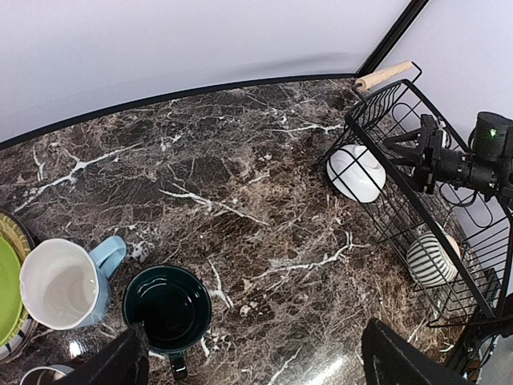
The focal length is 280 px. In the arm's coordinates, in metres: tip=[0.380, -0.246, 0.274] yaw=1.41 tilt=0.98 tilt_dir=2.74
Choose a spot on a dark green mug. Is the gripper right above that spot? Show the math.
Dark green mug: pixel (166, 298)
Going straight down, the gripper lands at: (196, 336)
Offset right in the picture: about -0.030 m
Offset up in the picture: about 0.045 m
Picture right, in the arm's axes = (cos(yaw), sin(yaw)) = (cos(1.41), sin(1.41)) = (0.160, 0.987)
Picture up, in the arm's axes = (-sin(yaw), cos(yaw)) = (-0.987, 0.160)
Move = offset right * picture right + offset up * picture up = -0.030 * (0.160, 0.987) + 0.045 * (-0.987, 0.160) = (-0.049, -0.022) m
Goal = tip + move = (0.380, -0.246) + (-0.049, -0.022) = (0.331, -0.268) m
Distance to move = sqrt((-0.049)^2 + (-0.022)^2) = 0.054 m
Lined up (within 0.02 m)? 0.054 >= 0.02, so no
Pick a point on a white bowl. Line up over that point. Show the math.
White bowl: pixel (361, 188)
Going straight down, the gripper lands at: (196, 336)
Offset right in the picture: about 0.262 m
Offset up in the picture: about 0.225 m
Picture right, in the arm's axes = (cos(yaw), sin(yaw)) = (cos(1.41), sin(1.41)) = (0.160, 0.987)
Picture up, in the arm's axes = (-sin(yaw), cos(yaw)) = (-0.987, 0.160)
Move = offset right * picture right + offset up * picture up = 0.262 * (0.160, 0.987) + 0.225 * (-0.987, 0.160) = (-0.180, 0.295) m
Goal = tip + move = (0.380, -0.246) + (-0.180, 0.295) = (0.200, 0.049) m
Distance to move = sqrt((-0.180)^2 + 0.295^2) = 0.346 m
Lined up to begin with (within 0.02 m)? 0.346 >= 0.02, so no
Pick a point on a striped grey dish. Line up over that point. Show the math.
Striped grey dish: pixel (431, 268)
Going straight down, the gripper lands at: (196, 336)
Offset right in the picture: about 0.373 m
Offset up in the picture: about 0.077 m
Picture right, in the arm's axes = (cos(yaw), sin(yaw)) = (cos(1.41), sin(1.41)) = (0.160, 0.987)
Picture up, in the arm's axes = (-sin(yaw), cos(yaw)) = (-0.987, 0.160)
Move = offset right * picture right + offset up * picture up = 0.373 * (0.160, 0.987) + 0.077 * (-0.987, 0.160) = (-0.016, 0.380) m
Goal = tip + move = (0.380, -0.246) + (-0.016, 0.380) = (0.364, 0.134) m
Distance to move = sqrt((-0.016)^2 + 0.380^2) = 0.380 m
Lined up to begin with (within 0.02 m)? 0.380 >= 0.02, so no
